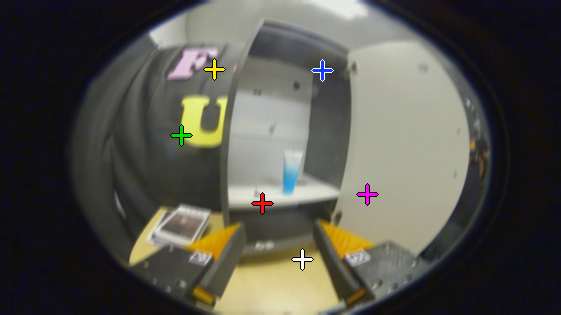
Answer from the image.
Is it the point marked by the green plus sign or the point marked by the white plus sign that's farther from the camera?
the point marked by the green plus sign
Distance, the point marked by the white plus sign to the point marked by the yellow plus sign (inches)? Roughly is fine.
52 inches
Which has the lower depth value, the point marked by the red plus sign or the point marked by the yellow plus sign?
the point marked by the red plus sign
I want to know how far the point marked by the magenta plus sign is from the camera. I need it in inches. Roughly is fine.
13 inches
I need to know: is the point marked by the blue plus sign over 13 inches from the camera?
yep
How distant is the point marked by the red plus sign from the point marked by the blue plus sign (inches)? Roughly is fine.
29 inches
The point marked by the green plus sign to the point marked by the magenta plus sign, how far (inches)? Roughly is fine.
37 inches
